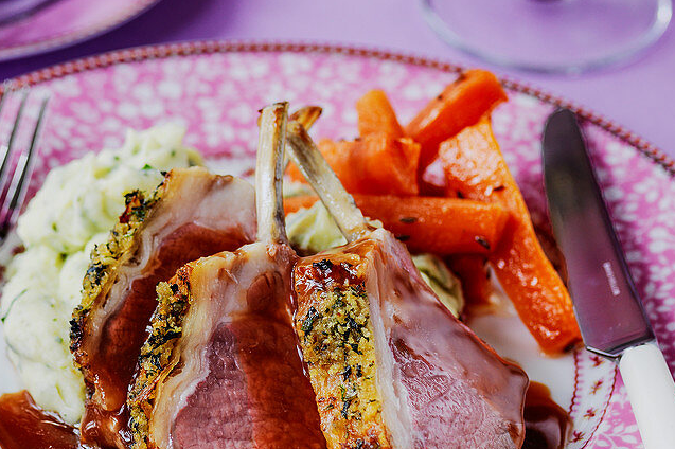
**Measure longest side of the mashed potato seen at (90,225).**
119 mm

